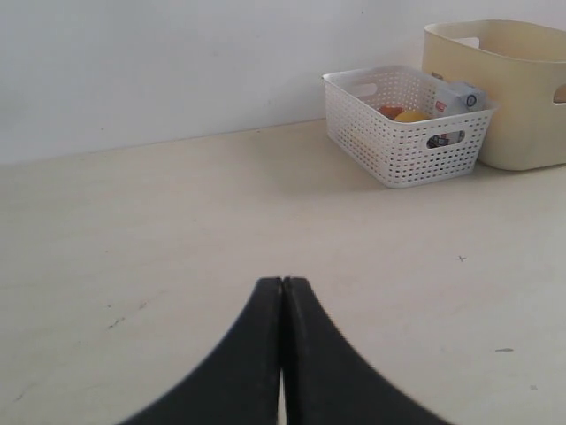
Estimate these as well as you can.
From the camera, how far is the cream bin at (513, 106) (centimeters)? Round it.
53
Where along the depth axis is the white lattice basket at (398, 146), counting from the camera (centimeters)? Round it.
51
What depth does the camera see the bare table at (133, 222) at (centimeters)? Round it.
49
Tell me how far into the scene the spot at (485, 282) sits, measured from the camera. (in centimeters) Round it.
40
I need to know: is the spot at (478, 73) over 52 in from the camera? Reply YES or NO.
NO.
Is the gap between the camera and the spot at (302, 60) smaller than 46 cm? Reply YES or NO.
NO.
